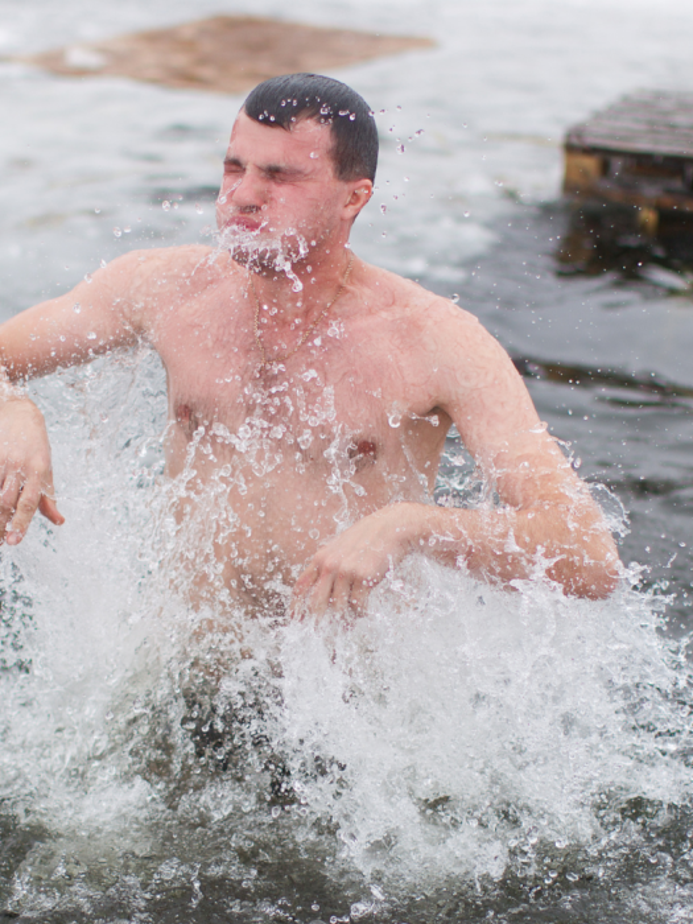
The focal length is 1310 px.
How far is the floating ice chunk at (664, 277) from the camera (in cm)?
667.2
